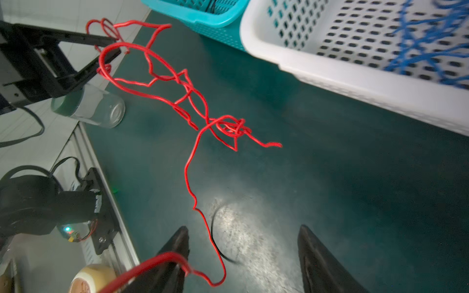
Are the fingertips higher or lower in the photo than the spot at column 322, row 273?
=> higher
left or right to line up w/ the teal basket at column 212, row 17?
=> left
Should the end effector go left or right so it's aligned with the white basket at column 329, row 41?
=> right
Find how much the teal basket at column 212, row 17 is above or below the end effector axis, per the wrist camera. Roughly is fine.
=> up by 0.12 m
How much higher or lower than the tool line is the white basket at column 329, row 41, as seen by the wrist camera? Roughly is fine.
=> up by 0.10 m
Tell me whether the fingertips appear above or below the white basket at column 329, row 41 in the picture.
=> below
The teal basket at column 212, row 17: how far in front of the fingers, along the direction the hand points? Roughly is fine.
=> 0.17 m
